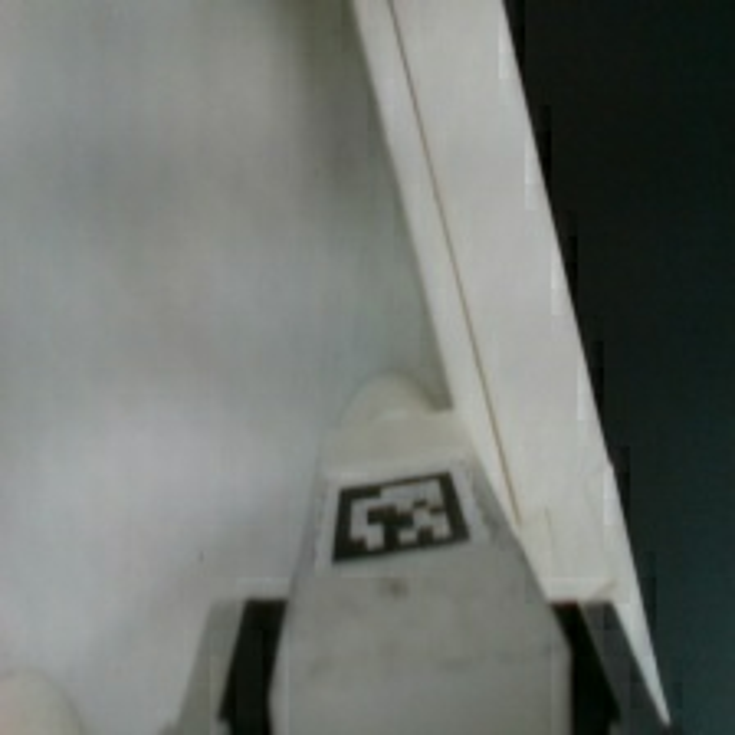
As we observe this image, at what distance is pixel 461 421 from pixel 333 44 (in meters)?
0.063

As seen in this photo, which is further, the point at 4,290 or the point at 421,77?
the point at 4,290

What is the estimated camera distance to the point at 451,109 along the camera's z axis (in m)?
0.109

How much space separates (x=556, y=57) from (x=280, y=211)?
2.96 inches

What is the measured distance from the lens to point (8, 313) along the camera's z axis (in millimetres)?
140

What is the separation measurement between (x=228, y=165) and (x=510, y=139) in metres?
0.072

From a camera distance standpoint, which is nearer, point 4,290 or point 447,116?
point 447,116

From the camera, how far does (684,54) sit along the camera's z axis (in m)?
0.135

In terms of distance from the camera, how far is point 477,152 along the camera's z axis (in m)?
0.110

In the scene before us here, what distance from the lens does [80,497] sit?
145 millimetres

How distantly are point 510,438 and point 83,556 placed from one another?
0.118 metres

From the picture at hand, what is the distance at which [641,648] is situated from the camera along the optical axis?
12.0 centimetres

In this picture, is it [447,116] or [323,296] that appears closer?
[447,116]

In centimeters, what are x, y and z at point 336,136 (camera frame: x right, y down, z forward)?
(-0.9, -3.3, 13.5)

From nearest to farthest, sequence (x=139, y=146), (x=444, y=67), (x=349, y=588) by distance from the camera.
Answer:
(x=349, y=588)
(x=444, y=67)
(x=139, y=146)

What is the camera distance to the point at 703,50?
0.135 meters

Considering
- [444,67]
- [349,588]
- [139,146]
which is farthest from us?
[139,146]

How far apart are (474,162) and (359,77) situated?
0.038 metres

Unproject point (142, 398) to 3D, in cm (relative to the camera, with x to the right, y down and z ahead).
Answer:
(-6.3, 0.6, 14.2)

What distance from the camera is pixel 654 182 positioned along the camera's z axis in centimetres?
13.8

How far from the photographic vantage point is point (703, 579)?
149 millimetres

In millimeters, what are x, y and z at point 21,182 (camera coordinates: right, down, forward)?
(-92, -27, 136)

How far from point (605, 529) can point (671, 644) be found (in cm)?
5.4
